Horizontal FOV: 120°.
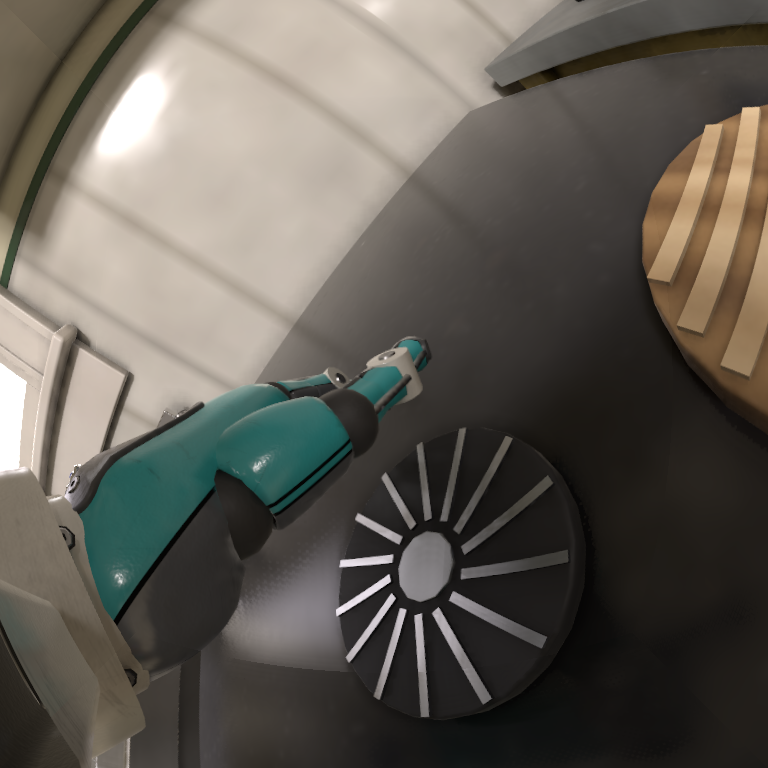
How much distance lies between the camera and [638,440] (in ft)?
0.266

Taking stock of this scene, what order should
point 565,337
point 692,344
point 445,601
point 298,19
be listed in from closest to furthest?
point 692,344 < point 445,601 < point 565,337 < point 298,19

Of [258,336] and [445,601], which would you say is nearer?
[445,601]

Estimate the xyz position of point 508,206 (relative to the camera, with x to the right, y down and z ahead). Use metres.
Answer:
(0.076, -0.108, 0.198)

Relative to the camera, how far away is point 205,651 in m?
0.226

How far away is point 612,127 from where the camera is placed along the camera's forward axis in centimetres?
14.6

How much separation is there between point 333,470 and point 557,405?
0.261ft

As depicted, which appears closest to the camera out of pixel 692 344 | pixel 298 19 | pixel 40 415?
pixel 692 344

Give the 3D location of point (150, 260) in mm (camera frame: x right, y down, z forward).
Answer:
(-358, -189, 463)

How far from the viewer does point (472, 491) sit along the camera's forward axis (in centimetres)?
10.9

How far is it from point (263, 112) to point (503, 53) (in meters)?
0.357

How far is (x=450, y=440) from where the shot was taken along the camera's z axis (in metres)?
0.130

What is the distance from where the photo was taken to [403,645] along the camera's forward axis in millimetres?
95

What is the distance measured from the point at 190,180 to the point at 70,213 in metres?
0.220

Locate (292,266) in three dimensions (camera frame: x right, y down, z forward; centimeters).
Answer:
(-13.8, -17.7, 52.3)

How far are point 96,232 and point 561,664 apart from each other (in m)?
0.676

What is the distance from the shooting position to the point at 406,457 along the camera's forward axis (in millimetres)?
145

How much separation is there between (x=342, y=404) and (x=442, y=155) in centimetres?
43.1

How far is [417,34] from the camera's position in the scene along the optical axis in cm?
37.4

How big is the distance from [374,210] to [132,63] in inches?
18.33

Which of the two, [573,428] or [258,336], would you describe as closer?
[573,428]

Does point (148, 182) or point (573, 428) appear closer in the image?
point (573, 428)

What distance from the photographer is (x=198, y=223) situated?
0.457m
